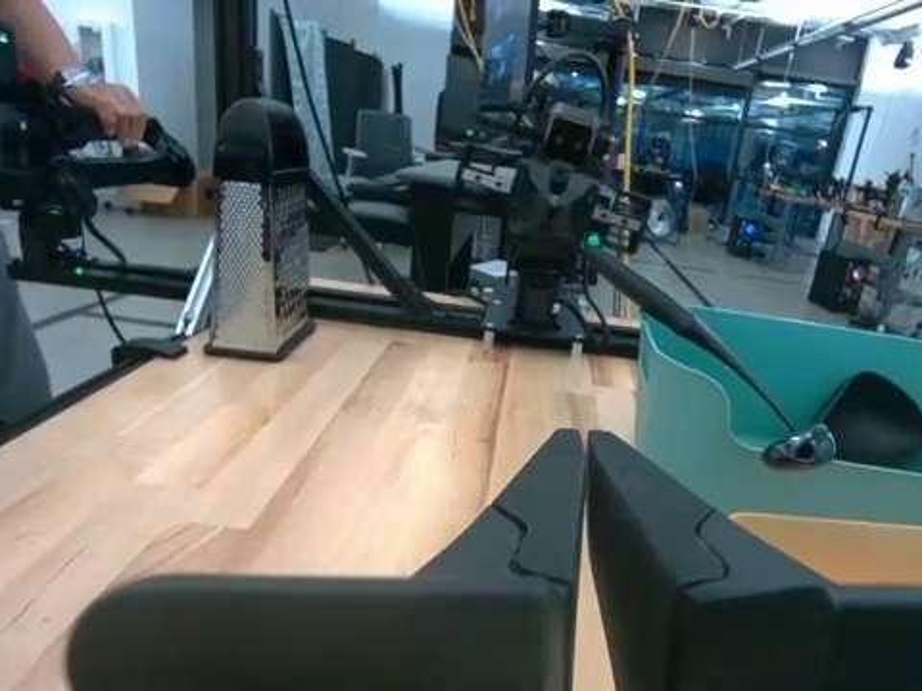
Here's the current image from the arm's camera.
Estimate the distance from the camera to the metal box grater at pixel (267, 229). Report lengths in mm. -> Roughly 587 millimetres
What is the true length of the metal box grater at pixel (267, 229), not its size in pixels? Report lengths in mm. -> Roughly 248 millimetres
